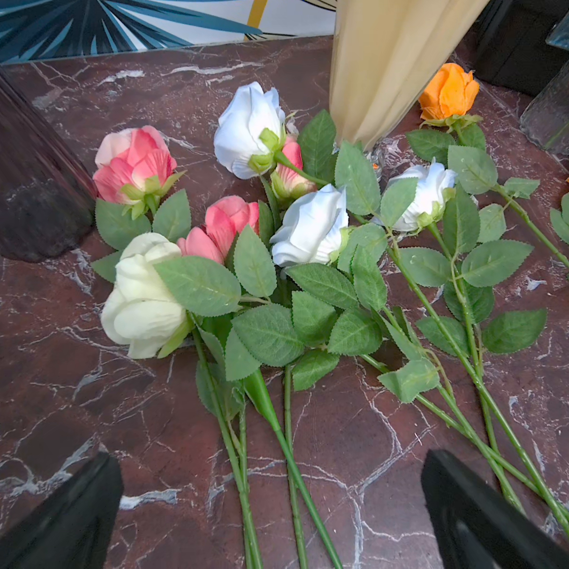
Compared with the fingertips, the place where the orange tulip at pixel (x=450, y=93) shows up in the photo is higher.
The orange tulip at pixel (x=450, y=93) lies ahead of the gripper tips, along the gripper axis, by 14.3 in.
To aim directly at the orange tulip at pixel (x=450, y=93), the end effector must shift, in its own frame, up.
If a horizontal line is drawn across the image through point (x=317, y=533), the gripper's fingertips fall above it.
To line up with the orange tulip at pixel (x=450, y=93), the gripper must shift right.
